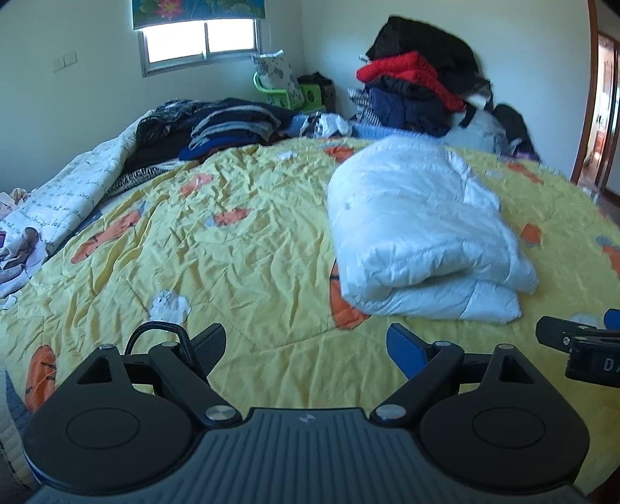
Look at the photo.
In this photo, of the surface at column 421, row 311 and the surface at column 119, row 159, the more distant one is the surface at column 119, row 159.
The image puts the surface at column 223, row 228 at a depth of 47.8 cm.
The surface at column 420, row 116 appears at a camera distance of 142.8 cm.
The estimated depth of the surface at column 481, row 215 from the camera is 29.2 cm.
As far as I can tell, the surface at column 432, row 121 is 144.0 cm from the camera.
